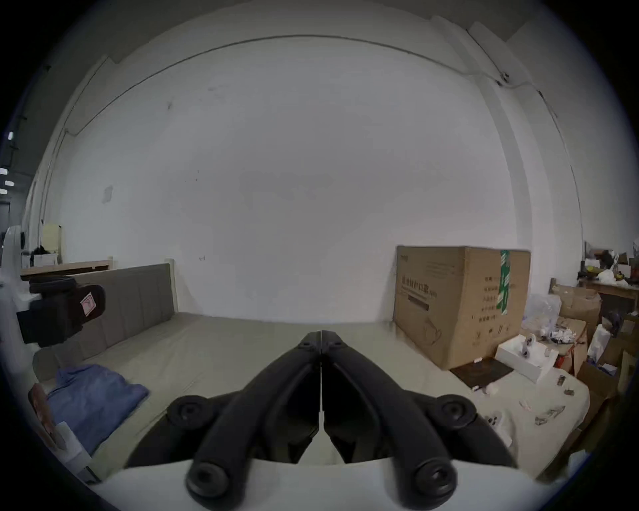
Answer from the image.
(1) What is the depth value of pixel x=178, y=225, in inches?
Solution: ~42.6 in
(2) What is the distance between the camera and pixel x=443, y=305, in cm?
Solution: ~63.1 cm
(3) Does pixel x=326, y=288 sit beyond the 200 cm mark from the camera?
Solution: no
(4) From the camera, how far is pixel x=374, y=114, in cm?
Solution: ~106.6 cm
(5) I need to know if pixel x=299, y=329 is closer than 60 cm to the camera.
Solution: no
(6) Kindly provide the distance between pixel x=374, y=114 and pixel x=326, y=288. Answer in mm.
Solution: ~1256 mm
